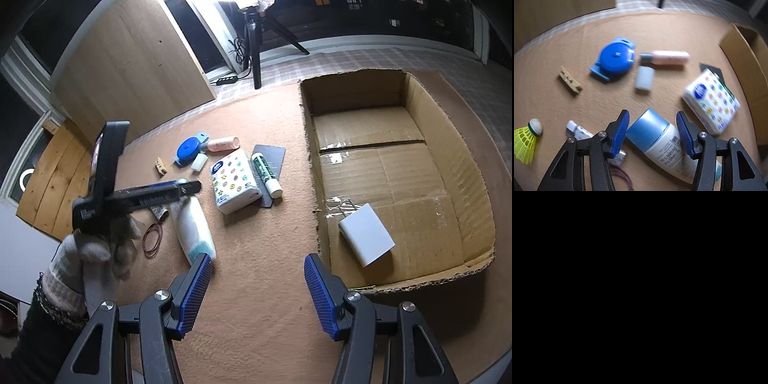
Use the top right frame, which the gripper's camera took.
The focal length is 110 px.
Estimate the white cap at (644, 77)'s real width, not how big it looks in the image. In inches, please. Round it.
1

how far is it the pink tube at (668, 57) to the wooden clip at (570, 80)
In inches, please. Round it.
6

